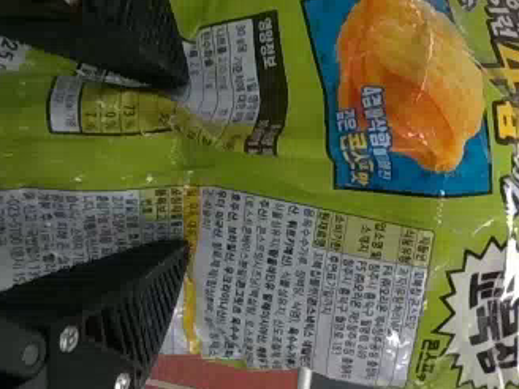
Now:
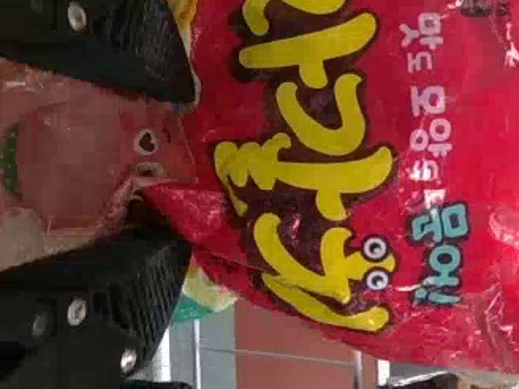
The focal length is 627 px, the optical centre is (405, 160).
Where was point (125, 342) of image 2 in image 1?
on the gripper
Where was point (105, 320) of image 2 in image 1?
on the gripper
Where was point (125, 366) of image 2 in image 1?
on the gripper
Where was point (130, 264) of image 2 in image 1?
on the gripper
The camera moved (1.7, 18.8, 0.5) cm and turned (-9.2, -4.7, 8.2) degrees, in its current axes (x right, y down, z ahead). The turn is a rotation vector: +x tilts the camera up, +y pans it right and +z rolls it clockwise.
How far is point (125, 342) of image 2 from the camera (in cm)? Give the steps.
Same point in image 1: it moves with the camera, so can't triangulate
Estimated depth ≈ 12.5 cm
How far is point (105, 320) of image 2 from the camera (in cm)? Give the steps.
Same point in image 1: it moves with the camera, so can't triangulate
Estimated depth ≈ 11.9 cm
